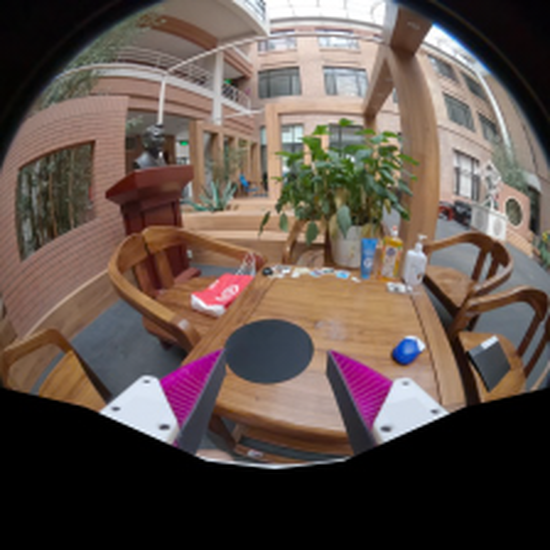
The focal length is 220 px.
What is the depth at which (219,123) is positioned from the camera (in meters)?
5.114

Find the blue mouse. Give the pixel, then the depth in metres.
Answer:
(406, 352), 0.406 metres

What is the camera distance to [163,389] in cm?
9.3

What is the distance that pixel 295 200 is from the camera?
4.161ft

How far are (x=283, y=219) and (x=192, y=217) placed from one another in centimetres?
169.5

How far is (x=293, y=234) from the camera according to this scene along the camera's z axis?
1313 mm

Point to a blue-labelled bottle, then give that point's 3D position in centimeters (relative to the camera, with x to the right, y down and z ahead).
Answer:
(369,256), at (35.9, -6.8, 76.3)

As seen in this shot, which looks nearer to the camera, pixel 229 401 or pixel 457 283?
pixel 229 401

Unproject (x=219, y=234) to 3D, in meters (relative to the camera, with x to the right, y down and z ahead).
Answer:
(-0.589, -0.423, 2.206)

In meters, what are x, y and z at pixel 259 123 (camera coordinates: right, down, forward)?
(-0.641, -5.939, 6.953)

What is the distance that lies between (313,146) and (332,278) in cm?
75.6

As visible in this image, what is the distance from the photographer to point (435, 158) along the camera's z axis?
1200mm

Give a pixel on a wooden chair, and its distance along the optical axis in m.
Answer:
(160, 268), 1.085 m

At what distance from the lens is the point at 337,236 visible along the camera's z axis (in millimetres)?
1196

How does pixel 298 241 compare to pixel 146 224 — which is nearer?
pixel 146 224

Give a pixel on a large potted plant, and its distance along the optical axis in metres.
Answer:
[340, 187], 1.056 metres

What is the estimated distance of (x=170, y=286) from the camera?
114.4cm

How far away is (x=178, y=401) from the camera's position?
3.37 inches

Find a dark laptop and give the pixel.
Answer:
(487, 362)

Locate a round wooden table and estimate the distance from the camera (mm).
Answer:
(320,332), 545 mm

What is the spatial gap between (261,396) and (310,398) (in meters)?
0.097

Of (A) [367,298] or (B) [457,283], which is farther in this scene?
(B) [457,283]

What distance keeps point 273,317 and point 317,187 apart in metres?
0.818
